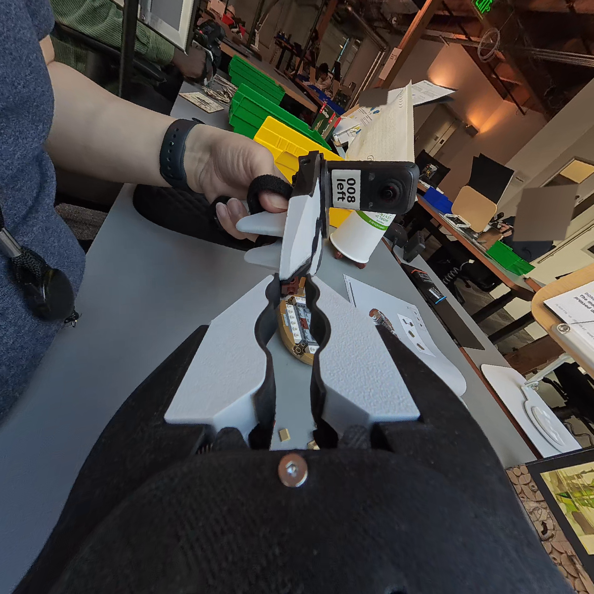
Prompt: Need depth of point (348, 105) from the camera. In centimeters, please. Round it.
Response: 380 cm

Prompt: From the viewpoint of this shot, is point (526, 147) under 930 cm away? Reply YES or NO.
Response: YES

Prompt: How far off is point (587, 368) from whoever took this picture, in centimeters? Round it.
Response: 34 cm

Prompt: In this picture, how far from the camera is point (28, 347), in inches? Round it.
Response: 6 in

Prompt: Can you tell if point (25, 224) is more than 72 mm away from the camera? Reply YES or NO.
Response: YES

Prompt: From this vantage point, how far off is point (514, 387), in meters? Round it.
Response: 0.47 m

